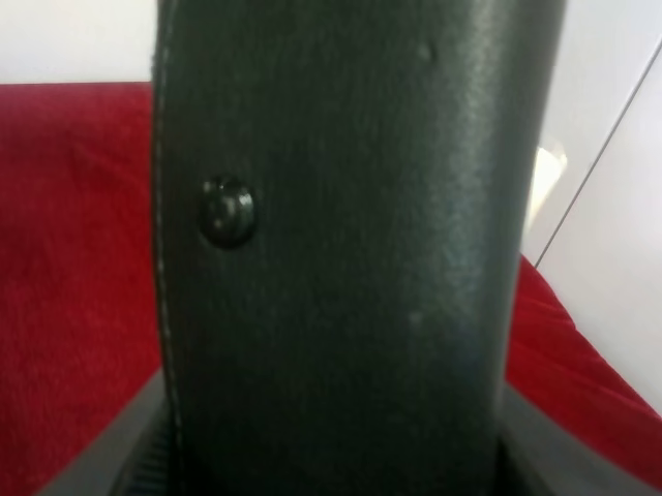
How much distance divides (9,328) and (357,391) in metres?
0.304

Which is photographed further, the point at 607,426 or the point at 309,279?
the point at 607,426

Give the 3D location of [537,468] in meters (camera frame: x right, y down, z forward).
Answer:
(0.025, 0.026, 0.080)

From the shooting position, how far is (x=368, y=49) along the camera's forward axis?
6.9 centimetres

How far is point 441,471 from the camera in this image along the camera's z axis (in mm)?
85

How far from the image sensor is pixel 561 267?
49.1 cm

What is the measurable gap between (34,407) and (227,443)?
25.8cm

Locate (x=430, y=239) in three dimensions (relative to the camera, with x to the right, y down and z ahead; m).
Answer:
(0.011, -0.003, 0.075)

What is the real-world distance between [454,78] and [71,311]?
0.325m

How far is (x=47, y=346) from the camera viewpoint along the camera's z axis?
1.087 feet

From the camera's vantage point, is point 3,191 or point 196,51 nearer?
point 196,51

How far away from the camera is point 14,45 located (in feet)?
1.478

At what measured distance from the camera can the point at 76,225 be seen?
15.27 inches

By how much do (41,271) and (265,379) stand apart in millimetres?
317

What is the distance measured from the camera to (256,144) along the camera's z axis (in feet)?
0.249

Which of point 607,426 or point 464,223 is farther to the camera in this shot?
point 607,426

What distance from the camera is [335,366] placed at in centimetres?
8.1

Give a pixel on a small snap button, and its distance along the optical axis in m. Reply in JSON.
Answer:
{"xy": [226, 212], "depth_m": 0.079}
